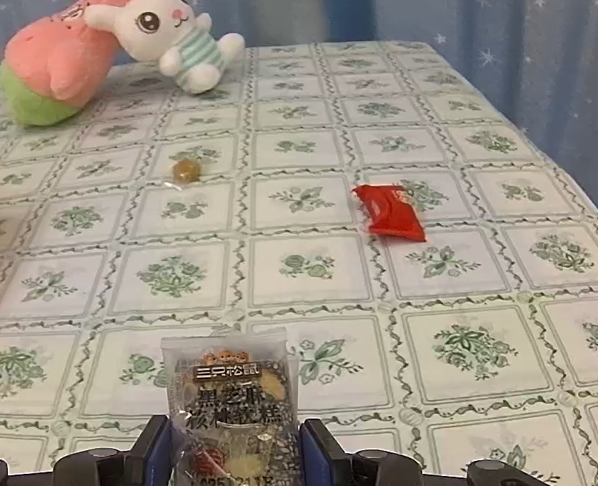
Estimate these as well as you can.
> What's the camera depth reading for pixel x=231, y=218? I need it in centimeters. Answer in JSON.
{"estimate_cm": 44.7}
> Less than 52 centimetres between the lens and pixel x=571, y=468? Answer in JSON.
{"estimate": true}
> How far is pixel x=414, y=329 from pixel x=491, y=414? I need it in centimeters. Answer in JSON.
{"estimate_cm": 7.9}
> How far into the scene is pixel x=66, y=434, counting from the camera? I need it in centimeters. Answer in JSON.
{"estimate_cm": 28.0}
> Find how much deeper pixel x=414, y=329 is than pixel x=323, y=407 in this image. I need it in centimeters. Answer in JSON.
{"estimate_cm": 4.5}
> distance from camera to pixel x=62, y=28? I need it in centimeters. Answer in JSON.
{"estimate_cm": 59.3}
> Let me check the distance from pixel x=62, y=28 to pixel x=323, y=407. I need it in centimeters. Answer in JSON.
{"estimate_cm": 56.6}
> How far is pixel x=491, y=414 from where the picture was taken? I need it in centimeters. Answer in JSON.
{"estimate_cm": 28.3}
